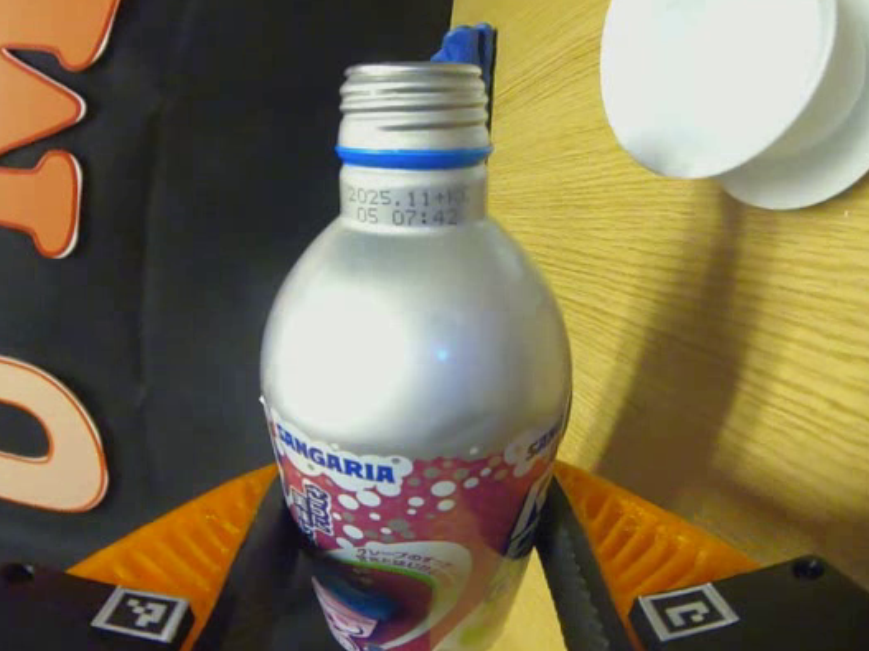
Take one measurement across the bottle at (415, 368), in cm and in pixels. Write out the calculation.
Actual size ≈ 5.9 cm
Edges: (261, 368), (569, 368)
Size in the image = 569 - 261 = 308 px
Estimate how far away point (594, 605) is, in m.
0.071
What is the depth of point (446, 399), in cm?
8.4
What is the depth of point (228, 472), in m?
0.610
